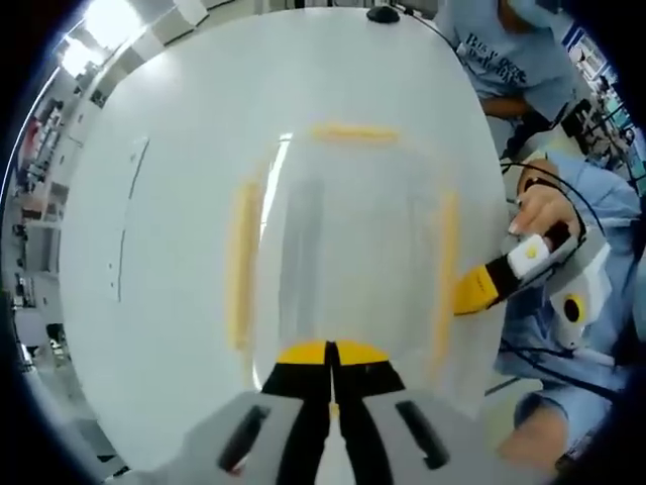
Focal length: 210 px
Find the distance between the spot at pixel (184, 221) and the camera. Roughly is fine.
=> 22 centimeters.
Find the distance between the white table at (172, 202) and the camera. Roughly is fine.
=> 23 centimeters.
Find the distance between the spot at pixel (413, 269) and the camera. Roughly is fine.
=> 20 centimeters.
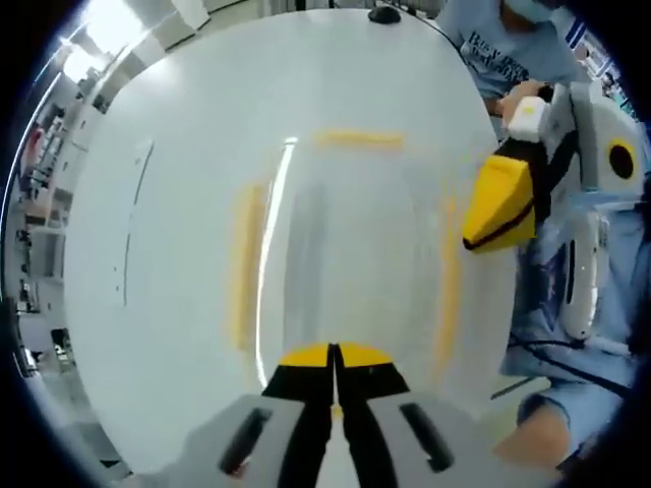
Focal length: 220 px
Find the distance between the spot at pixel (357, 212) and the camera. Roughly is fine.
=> 21 centimeters.
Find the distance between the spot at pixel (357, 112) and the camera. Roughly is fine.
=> 23 centimeters.
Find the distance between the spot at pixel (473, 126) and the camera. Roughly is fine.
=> 22 centimeters.
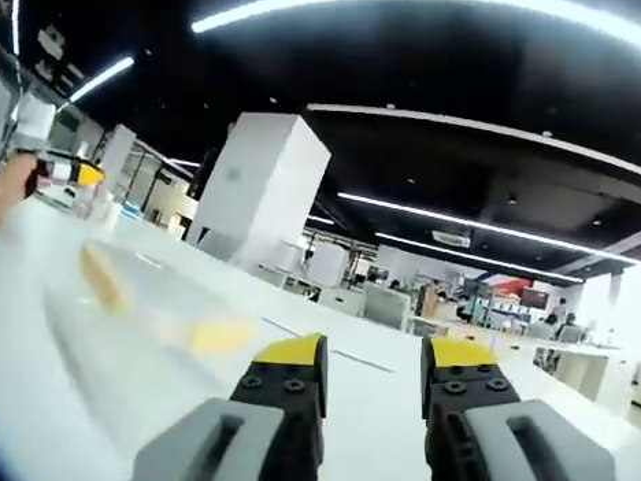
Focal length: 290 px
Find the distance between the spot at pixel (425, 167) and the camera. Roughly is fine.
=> 369 centimeters.
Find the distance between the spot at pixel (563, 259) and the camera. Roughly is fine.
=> 414 centimeters.
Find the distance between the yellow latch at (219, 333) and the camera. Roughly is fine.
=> 42 centimeters.
